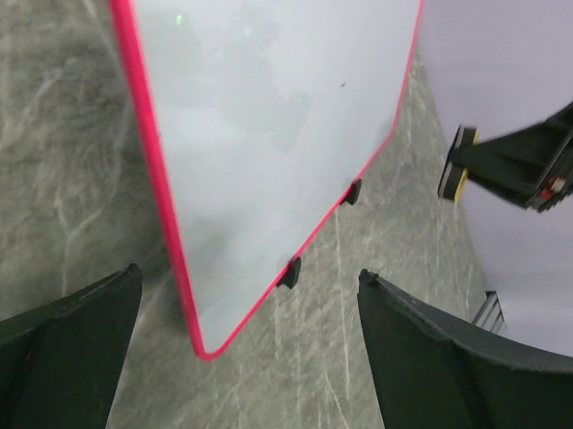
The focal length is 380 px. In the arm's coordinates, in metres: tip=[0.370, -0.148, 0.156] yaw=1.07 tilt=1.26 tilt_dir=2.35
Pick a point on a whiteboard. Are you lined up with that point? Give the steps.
Whiteboard: pixel (265, 98)
Where the gripper would land, going straight down: (110, 300)
Gap right in the image ≈ 0.025 m
Gap up in the image ≈ 0.104 m
Image right, in the arm's axes = (cos(yaw), sin(yaw)) = (cos(1.07), sin(1.07)) = (0.480, 0.877)
Image up, in the arm's axes = (-sin(yaw), cos(yaw)) = (-0.877, 0.480)
Move = gap right × image right + gap up × image up = 0.025 × (0.480, 0.877) + 0.104 × (-0.877, 0.480) = (-0.079, 0.072) m
New position = tip + move = (0.370, -0.148) + (-0.079, 0.072) = (0.291, -0.076) m
Distance to move = √((-0.079)² + 0.072²) = 0.107 m
Lined up (within 0.02 m)? 0.107 ≥ 0.02, so no
